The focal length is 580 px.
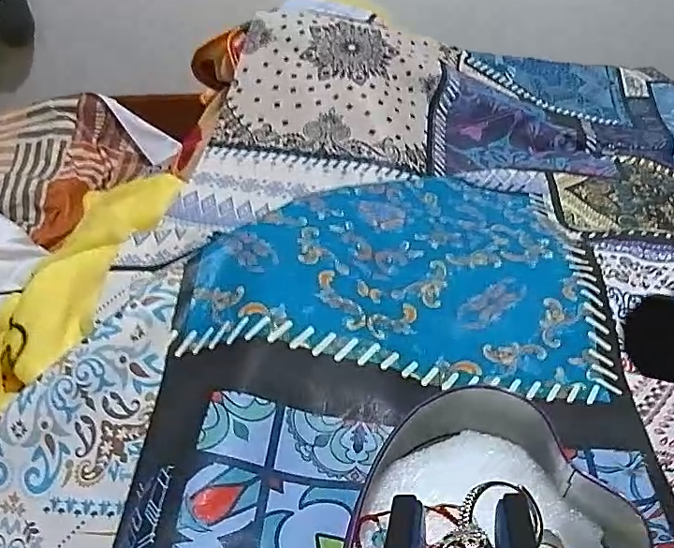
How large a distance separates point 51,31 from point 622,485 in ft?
5.62

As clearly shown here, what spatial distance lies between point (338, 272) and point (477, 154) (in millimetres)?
386

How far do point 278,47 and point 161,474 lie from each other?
1.685 feet

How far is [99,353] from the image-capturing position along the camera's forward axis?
0.26 metres

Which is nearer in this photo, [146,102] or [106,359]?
[106,359]

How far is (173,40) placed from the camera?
1431 mm

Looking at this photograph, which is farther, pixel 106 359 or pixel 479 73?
pixel 479 73

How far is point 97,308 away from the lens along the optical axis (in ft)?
1.20

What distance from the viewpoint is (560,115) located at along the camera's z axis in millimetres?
707

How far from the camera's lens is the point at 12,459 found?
23.1 cm

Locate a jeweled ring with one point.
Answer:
(462, 543)

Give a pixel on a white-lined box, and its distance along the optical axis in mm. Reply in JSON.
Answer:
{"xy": [462, 422], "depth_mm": 208}

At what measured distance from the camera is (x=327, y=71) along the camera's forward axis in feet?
1.94

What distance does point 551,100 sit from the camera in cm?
73.5

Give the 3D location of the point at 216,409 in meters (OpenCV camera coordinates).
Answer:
(-0.049, 0.052, 0.224)

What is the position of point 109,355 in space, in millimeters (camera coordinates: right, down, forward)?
(-109, 34, 258)

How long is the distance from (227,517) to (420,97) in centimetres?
53.3

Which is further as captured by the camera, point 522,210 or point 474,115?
point 474,115

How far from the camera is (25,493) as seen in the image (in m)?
0.23
